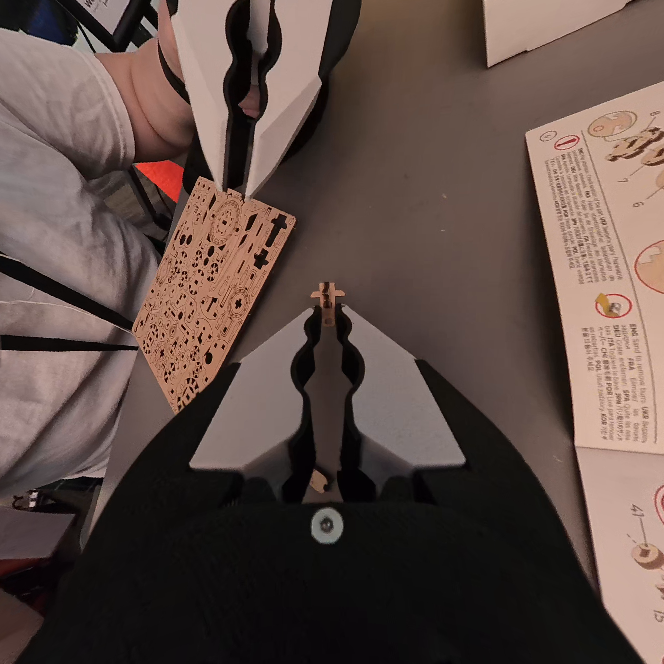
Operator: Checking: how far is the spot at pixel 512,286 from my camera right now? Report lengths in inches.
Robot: ~5.0 in
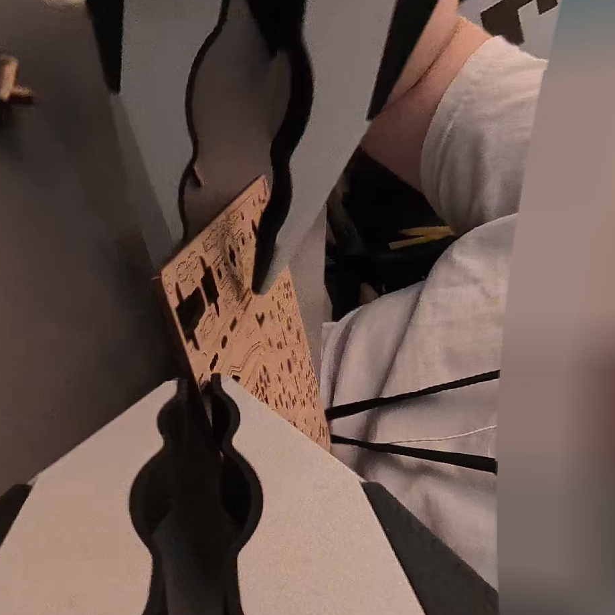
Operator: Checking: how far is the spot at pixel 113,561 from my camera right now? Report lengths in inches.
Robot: ~2.7 in
